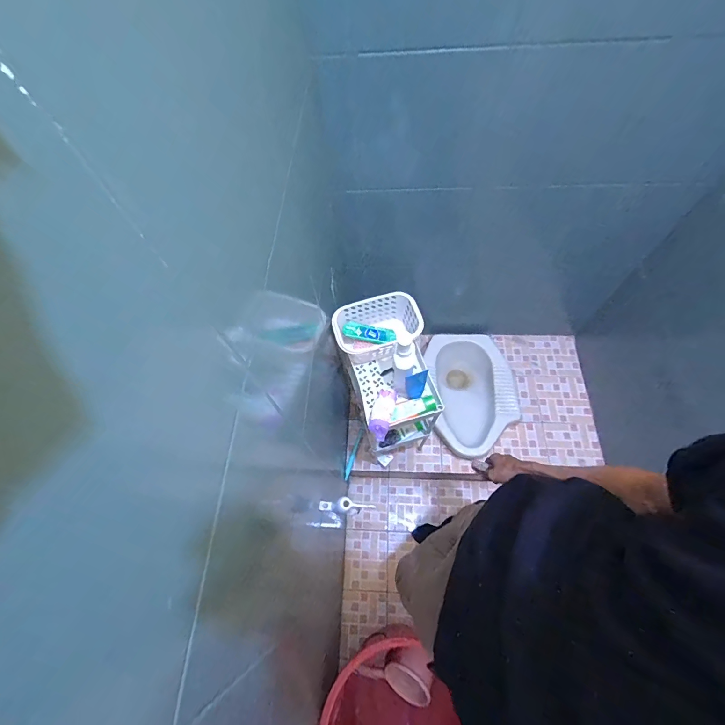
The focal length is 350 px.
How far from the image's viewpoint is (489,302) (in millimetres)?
1563

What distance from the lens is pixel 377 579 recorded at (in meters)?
1.35

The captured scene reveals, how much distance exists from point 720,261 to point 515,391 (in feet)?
2.44

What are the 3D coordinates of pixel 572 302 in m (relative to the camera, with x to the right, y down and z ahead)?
(0.873, -0.248, 1.467)

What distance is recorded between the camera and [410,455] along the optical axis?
1.40 m

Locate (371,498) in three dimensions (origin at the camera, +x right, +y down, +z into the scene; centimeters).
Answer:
(3.8, 56.5, 146.4)

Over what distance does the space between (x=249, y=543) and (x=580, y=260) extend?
1.57m

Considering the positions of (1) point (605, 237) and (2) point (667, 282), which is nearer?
(1) point (605, 237)

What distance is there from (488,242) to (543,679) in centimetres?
120.8

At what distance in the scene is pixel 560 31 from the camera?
64.7 cm

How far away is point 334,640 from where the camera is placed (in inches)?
49.00

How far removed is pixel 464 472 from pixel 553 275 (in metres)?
0.84

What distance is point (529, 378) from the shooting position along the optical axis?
1500 millimetres

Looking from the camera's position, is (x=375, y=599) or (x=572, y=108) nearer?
(x=572, y=108)

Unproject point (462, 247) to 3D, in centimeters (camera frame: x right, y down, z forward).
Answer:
(36.6, -42.1, 129.0)

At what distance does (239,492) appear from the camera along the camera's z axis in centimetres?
132.8

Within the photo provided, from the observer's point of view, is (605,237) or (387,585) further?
(387,585)

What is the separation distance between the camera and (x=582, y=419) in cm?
142.8

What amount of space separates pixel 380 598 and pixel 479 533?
1.00m

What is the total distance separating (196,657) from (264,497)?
49.7cm

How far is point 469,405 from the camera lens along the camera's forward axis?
5.008ft

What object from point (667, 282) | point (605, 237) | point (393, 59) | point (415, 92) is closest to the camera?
point (393, 59)

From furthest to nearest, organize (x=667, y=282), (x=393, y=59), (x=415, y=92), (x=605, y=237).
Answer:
(x=667, y=282) → (x=605, y=237) → (x=415, y=92) → (x=393, y=59)
